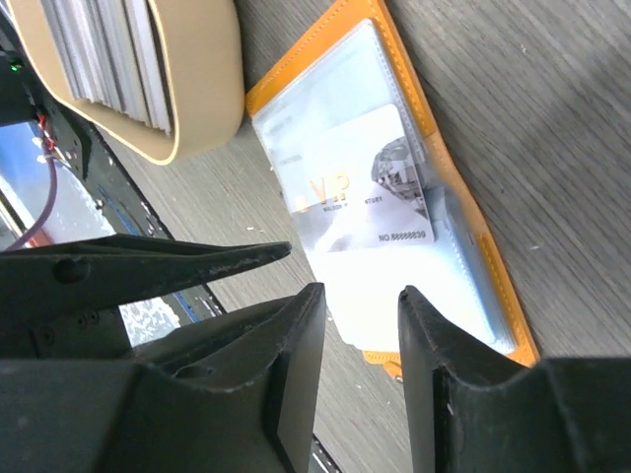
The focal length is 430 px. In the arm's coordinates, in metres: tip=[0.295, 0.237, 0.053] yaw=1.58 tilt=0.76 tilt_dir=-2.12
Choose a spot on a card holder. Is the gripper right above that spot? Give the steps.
Card holder: pixel (339, 78)
Where the gripper would land: (412, 255)
Error right in the picture ≈ -0.038 m
Error up in the picture ≈ 0.064 m
Picture right, in the arm's axes = (cos(yaw), sin(yaw)) = (cos(1.58), sin(1.58)) = (-0.009, 1.000)
Picture up, in the arm's axes = (-sin(yaw), cos(yaw)) = (-1.000, -0.009)
Move = error right × picture right + error up × picture up = -0.038 × (-0.009, 1.000) + 0.064 × (-1.000, -0.009) = (-0.064, -0.039) m
Goal = tip + move = (0.295, 0.237) + (-0.064, -0.039) = (0.231, 0.198) m
Length of the move = √((-0.064)² + (-0.039)²) = 0.075 m
Lined up (within 0.02 m)? 0.075 ≥ 0.02, so no
